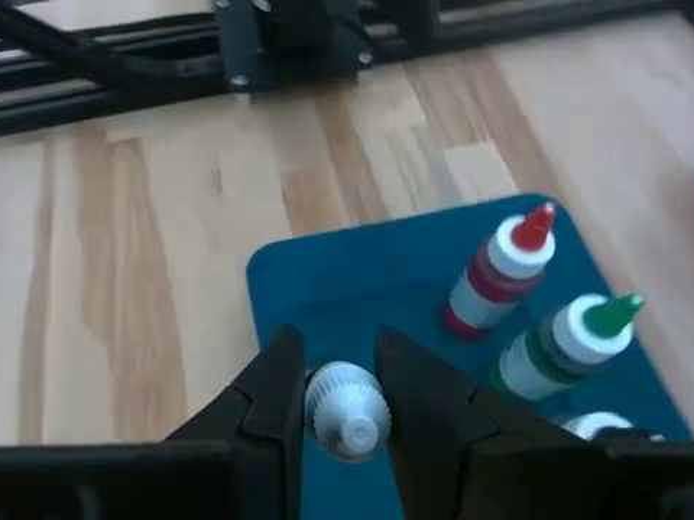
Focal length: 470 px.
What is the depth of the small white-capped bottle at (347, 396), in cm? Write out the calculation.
Real size ≈ 2.1 cm
Edges: (347, 361), (347, 462)
Apparent size = 462 − 361 = 101 px
Depth = focal length × real size / apparent size = 470 × 2.1 / 101 = 9.8 cm
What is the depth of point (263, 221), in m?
0.349
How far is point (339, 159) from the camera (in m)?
0.374
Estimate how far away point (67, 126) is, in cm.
40.3
